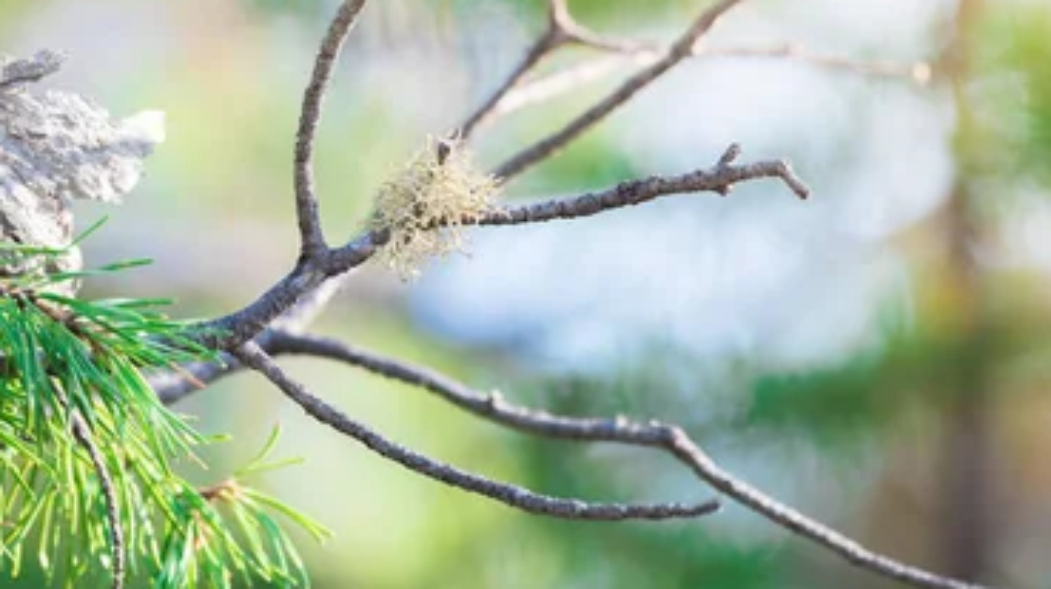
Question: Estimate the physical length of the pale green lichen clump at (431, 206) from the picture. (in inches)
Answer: 1.3

